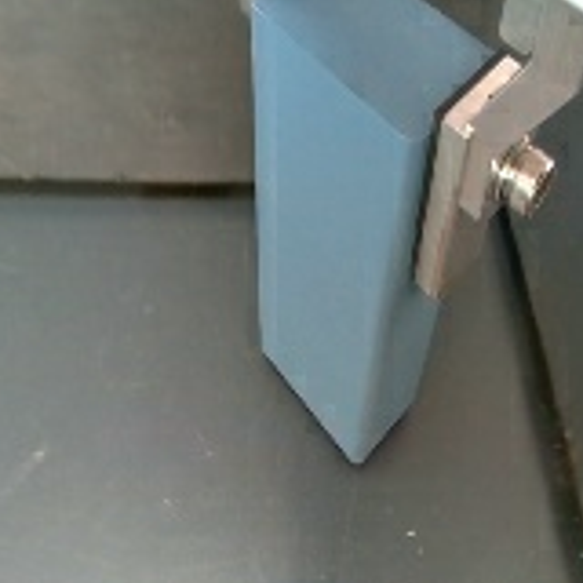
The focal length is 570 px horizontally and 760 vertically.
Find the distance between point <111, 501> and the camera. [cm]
18.3 cm
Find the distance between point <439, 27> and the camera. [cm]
13.0 cm
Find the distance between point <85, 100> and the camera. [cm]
23.4 cm
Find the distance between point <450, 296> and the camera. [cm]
22.3 cm
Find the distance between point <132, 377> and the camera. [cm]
20.4 cm
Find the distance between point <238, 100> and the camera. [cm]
23.4 cm
